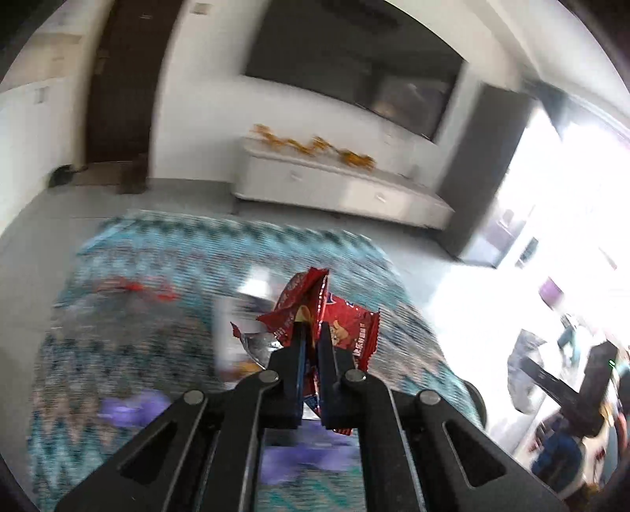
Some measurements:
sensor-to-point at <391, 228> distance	196.7 centimeters
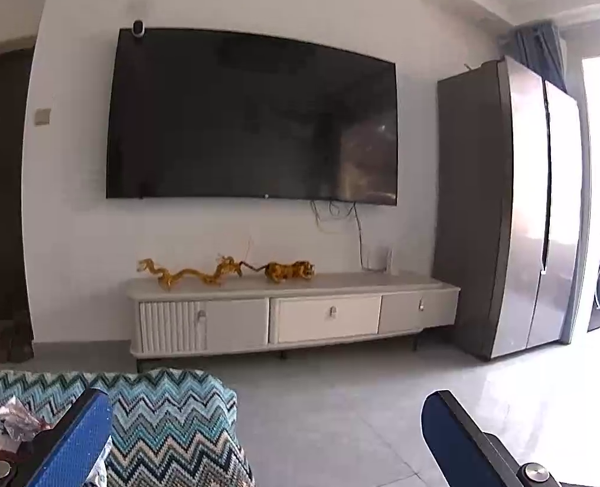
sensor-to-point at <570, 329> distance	209.0 centimeters
